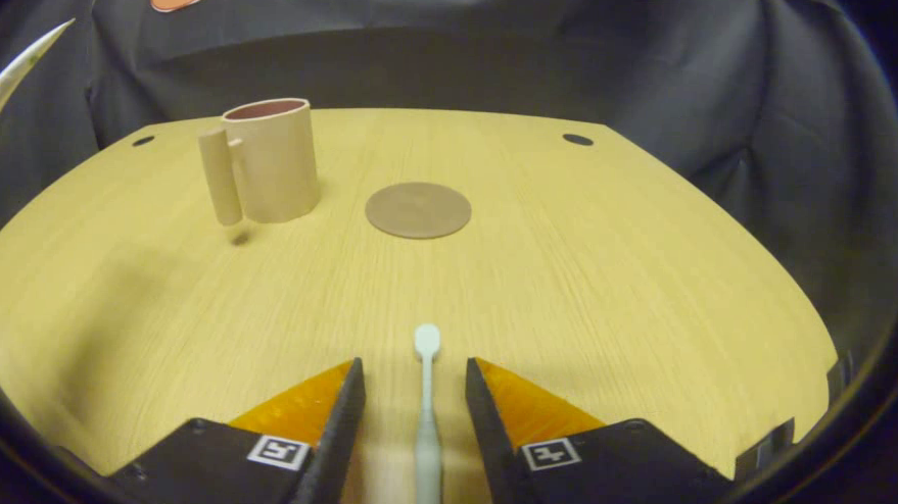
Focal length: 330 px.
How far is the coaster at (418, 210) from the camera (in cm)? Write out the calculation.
Actual size ≈ 9.2 cm
Edge pixels: (365, 210), (471, 210)
Size in the image = 471 - 365 = 106 px
Distance from the camera = focal length · actual size / size in the image = 330 · 9.2 / 106 = 28.6 cm
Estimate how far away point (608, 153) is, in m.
0.446
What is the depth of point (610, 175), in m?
0.368
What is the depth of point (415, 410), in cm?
12.9
